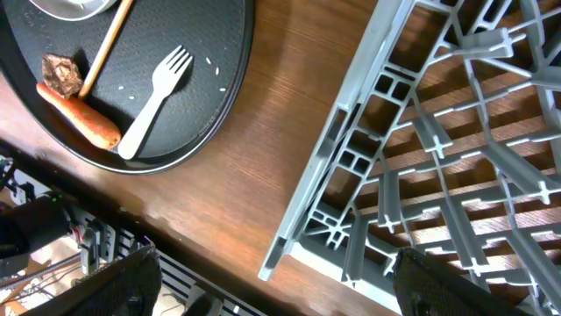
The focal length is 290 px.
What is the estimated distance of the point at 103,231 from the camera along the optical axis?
385 millimetres

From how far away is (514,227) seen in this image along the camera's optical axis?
0.217 metres

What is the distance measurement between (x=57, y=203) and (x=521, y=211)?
526mm

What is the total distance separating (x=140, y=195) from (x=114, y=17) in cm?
21.5

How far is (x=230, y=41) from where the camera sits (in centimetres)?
26.2

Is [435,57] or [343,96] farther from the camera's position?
[435,57]

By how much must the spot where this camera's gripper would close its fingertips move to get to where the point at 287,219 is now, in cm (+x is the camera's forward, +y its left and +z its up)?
(9.2, -0.7, -0.5)

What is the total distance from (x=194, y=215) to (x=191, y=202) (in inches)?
0.74

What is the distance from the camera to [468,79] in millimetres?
209

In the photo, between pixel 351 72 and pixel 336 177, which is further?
pixel 336 177

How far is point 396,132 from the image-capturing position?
0.783 ft

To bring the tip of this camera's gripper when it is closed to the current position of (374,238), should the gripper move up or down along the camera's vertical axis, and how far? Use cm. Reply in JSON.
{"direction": "down", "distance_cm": 4.2}

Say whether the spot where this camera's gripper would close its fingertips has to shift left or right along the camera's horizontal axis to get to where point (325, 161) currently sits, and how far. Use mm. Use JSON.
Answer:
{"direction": "right", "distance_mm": 28}

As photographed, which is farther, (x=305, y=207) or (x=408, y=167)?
(x=408, y=167)

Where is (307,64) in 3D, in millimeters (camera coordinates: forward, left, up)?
(249, -26, 82)

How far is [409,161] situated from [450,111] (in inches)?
2.16

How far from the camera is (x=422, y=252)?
24.5 centimetres

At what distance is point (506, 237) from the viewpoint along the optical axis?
0.717 ft

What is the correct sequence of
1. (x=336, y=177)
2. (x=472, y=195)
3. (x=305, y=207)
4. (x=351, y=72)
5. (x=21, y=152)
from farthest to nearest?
1. (x=21, y=152)
2. (x=336, y=177)
3. (x=472, y=195)
4. (x=305, y=207)
5. (x=351, y=72)

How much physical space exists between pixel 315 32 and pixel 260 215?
0.195m

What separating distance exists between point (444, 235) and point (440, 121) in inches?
4.11

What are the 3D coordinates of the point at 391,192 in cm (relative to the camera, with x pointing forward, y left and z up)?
(20.1, -8.0, -2.4)

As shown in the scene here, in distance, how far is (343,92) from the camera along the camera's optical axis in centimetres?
14.8

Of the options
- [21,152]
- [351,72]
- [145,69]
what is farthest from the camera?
[21,152]

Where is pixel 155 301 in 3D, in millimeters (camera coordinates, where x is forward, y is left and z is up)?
(91, 40, -46)

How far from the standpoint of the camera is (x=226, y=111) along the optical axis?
0.268 metres

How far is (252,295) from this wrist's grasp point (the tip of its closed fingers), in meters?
0.313
